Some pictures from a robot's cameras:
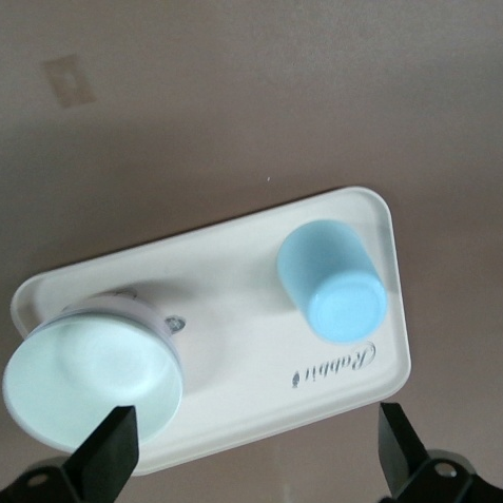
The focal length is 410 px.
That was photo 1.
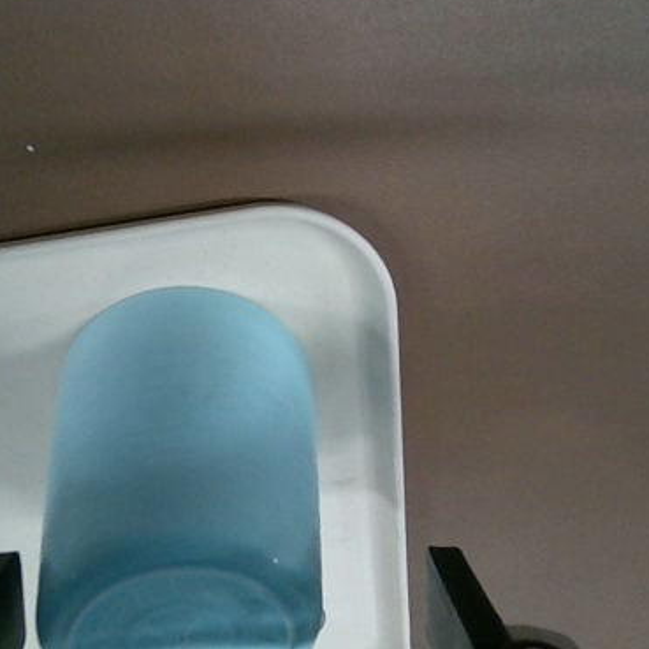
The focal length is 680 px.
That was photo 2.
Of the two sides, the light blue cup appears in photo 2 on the left.
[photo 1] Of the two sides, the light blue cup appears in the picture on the right.
